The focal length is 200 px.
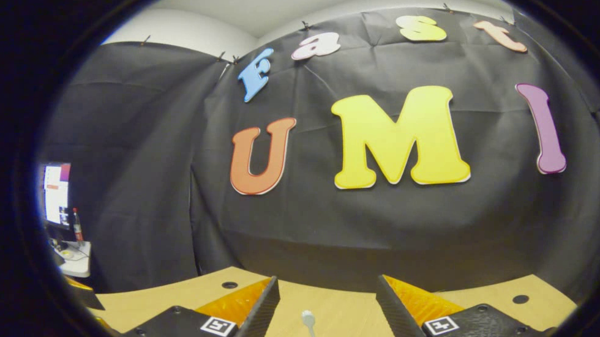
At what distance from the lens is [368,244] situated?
1.470 feet

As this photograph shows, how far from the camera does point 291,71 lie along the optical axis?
749 millimetres

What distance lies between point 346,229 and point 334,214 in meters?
0.058

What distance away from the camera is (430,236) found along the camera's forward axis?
0.365 m

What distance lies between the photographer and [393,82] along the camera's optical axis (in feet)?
1.619

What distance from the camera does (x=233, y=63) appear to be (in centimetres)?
109.2

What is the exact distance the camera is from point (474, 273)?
277 millimetres

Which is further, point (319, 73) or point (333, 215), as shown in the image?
point (319, 73)

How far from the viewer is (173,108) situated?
2.957 ft

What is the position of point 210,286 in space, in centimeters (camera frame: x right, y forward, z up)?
(-33.0, 51.1, -43.8)

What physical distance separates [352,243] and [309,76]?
0.677m

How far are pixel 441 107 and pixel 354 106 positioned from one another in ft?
0.843

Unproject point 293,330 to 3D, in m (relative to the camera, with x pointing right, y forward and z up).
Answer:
(-0.034, 0.288, -0.393)

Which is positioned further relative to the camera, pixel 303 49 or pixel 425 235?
pixel 303 49

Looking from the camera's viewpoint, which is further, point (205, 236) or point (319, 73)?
point (205, 236)

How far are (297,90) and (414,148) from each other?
49.1cm

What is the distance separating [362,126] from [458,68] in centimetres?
39.7

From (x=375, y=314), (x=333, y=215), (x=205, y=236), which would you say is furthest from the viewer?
(x=205, y=236)

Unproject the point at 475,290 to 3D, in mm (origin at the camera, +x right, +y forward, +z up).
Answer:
(463, 262, -364)

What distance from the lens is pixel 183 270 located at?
84.6 cm

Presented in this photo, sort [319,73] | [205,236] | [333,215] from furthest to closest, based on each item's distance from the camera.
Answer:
[205,236]
[319,73]
[333,215]

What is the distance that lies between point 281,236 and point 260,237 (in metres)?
0.096

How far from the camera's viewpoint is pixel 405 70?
0.480 m
